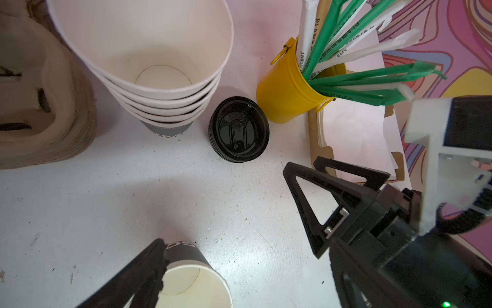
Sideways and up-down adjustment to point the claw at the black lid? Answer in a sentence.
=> It needs 1.2 cm left and 0.1 cm up.
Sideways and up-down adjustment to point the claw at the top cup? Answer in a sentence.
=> It needs 8.3 cm left and 9.7 cm up.
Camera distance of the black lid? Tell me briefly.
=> Estimated at 26.3 cm.
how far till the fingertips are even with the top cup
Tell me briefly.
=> 12.4 cm from the fingertips.
